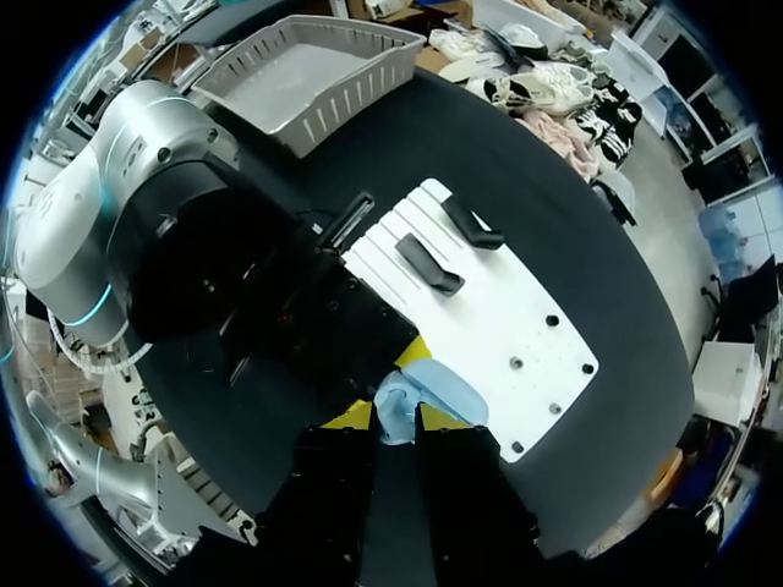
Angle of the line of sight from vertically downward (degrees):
7 deg
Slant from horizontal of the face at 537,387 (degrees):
0 deg
